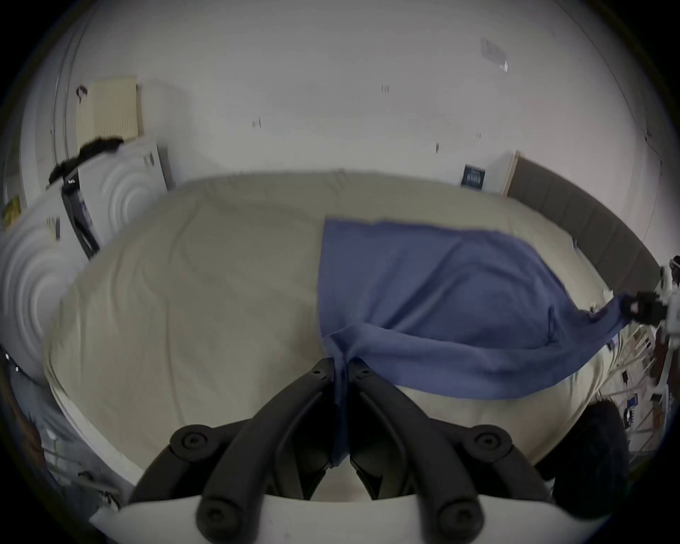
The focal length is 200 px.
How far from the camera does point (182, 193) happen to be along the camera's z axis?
2.137 ft

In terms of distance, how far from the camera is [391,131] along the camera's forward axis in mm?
872

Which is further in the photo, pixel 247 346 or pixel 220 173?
pixel 220 173

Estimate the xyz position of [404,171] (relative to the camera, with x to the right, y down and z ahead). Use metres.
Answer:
(0.367, -0.577, 1.019)

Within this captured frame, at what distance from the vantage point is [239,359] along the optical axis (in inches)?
8.16

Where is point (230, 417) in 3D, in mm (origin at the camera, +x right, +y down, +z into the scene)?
(-116, 153, 155)

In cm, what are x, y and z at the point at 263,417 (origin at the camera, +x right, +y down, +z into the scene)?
(-2.6, 5.0, 5.4)

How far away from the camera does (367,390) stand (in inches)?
2.84

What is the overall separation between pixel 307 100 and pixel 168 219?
83.4 cm

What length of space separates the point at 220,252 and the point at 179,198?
548 mm

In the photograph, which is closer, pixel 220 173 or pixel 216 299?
pixel 216 299

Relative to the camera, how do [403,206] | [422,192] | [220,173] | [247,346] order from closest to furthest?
1. [247,346]
2. [403,206]
3. [422,192]
4. [220,173]

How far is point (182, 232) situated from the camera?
408mm

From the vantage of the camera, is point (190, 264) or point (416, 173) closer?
point (190, 264)

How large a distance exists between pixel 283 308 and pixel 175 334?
0.171m

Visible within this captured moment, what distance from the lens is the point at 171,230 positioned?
0.416 m

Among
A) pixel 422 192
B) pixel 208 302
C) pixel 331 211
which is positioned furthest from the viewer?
pixel 422 192

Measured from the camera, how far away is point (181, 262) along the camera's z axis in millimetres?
325

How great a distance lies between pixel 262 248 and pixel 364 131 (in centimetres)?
89.7

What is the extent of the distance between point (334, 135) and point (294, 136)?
0.204 meters

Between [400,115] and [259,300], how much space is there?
1.100 meters

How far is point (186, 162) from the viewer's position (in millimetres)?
870

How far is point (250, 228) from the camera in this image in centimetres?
42.3
